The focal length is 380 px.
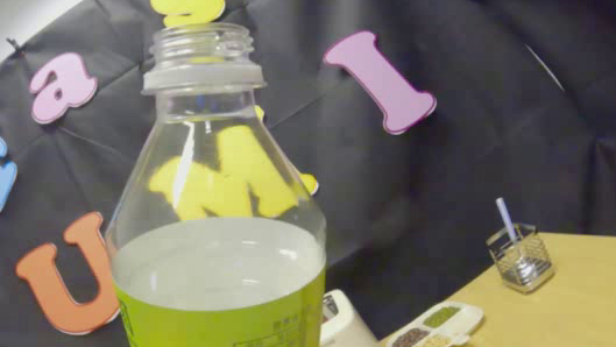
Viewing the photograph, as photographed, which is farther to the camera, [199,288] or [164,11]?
[164,11]

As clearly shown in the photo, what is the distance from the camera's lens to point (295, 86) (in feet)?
2.763

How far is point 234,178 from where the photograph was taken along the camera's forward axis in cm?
9.0

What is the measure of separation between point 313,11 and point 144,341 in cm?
96.5

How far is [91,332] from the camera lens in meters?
0.702

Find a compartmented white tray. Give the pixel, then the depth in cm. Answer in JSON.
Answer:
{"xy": [434, 332], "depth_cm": 55.8}

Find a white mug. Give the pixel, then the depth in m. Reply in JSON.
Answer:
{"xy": [353, 342], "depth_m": 0.453}

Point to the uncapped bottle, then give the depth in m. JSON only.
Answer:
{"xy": [219, 304], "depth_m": 0.078}

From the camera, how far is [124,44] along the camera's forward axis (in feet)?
2.840

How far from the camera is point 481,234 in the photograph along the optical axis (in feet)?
2.589

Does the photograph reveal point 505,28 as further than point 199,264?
Yes

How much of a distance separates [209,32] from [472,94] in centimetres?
90.2

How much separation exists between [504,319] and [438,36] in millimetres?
763

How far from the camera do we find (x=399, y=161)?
811mm

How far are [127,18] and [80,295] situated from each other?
2.825ft

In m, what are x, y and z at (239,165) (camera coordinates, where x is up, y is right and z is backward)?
(0.002, -0.017, -0.092)

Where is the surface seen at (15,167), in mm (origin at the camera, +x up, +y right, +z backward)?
(48, -781, -795)

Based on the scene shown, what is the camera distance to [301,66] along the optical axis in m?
0.852

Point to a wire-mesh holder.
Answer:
(523, 257)

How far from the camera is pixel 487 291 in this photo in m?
0.631
